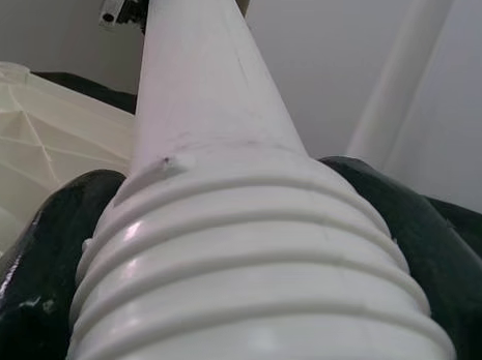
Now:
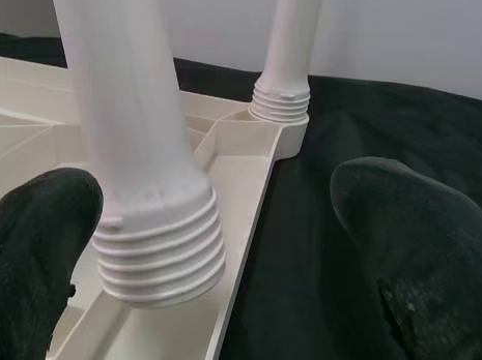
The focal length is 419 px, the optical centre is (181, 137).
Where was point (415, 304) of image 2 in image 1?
on the gripper
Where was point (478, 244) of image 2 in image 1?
on the gripper
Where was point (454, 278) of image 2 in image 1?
on the gripper
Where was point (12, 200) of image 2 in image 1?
on the gripper
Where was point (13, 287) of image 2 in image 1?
on the gripper
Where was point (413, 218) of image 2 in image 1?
on the gripper
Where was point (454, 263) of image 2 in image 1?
on the gripper
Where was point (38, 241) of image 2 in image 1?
on the gripper
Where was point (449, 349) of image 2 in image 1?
on the gripper
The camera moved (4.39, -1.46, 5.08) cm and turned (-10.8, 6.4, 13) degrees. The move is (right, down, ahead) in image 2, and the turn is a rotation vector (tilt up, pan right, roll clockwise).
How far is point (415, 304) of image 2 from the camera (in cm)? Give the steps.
Same point in image 1: it moves with the camera, so can't triangulate
Estimated depth: about 6.8 cm
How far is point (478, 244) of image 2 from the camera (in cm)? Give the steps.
Same point in image 1: it moves with the camera, so can't triangulate
Estimated depth: about 6.1 cm
